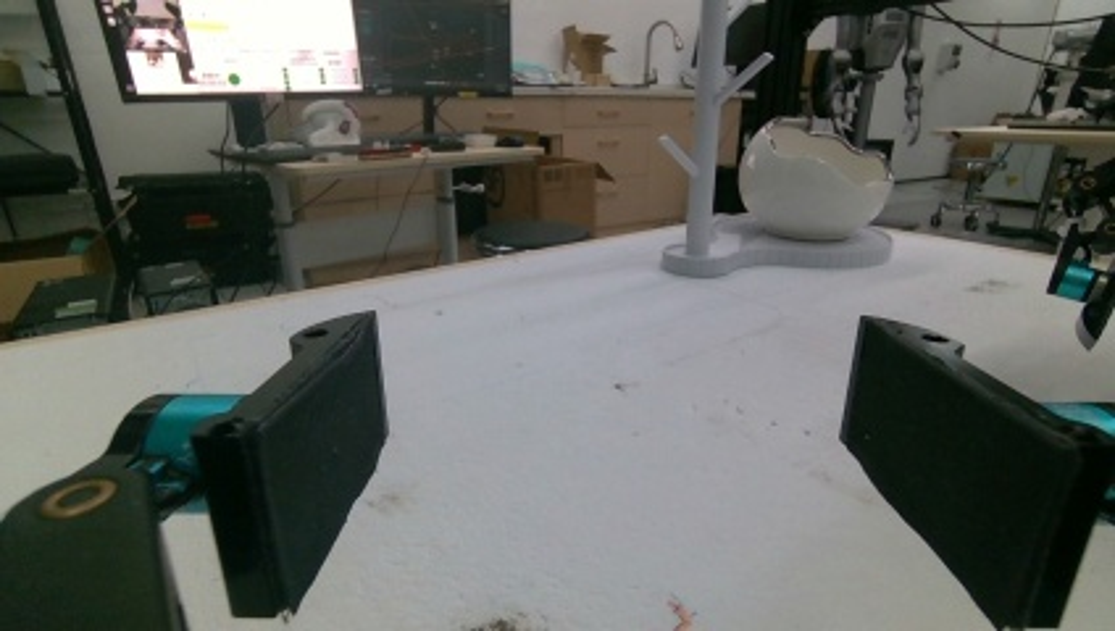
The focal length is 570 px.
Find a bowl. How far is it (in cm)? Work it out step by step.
Position in the image: (813, 182)
Opposite edges: (742, 158), (875, 215)
Apparent size = √((875 - 742)² + (215 - 158)²) = 145 px
Real size ≈ 12.9 cm
Depth = focal length × real size / apparent size = 570 × 12.9 / 145 = 50.7 cm
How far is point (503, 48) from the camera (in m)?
1.655
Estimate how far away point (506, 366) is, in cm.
32.2
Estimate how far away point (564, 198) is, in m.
2.118
